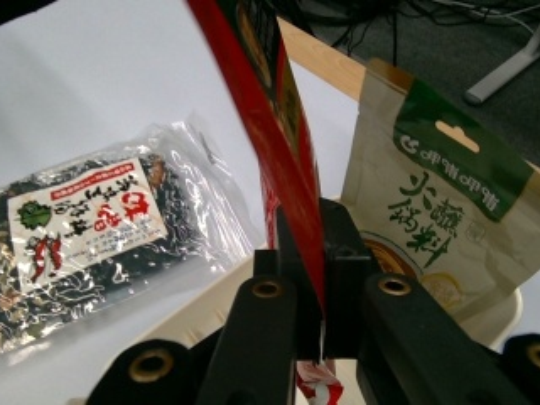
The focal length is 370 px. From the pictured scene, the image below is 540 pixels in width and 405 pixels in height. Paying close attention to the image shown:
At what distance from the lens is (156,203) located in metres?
0.336

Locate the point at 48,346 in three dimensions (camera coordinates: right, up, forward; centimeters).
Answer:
(-17.5, -11.4, 29.1)

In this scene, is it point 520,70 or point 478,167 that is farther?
point 520,70

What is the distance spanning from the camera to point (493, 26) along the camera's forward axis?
1597mm

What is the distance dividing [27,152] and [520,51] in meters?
1.740

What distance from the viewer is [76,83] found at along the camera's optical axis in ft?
1.509

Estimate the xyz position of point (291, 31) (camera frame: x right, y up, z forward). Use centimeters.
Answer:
(3.1, 24.6, 52.4)

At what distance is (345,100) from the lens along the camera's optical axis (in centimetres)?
42.2

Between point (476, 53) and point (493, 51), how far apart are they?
71 mm

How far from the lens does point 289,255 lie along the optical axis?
81 millimetres

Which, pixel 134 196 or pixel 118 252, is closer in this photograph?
pixel 118 252

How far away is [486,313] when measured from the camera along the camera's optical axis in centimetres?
21.4

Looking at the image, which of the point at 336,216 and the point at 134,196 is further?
the point at 134,196

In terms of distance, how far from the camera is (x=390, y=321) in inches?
2.43

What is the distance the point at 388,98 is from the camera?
0.202 metres

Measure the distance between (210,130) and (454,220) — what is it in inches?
10.83

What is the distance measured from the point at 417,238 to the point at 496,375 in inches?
7.84

